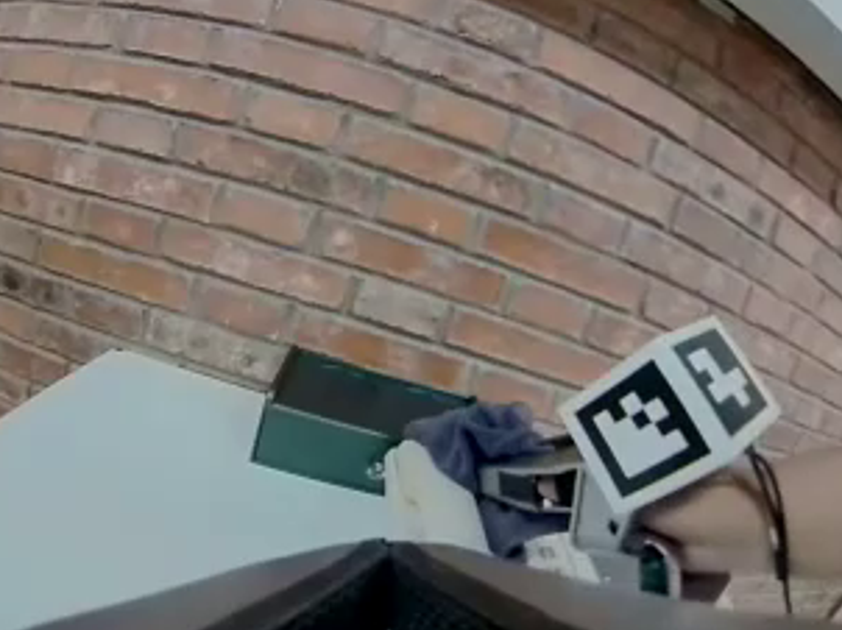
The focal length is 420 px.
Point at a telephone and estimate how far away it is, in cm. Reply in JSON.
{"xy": [430, 492], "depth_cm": 30.8}
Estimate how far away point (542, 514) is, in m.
0.258
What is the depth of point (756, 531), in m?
0.155
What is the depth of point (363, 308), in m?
0.507
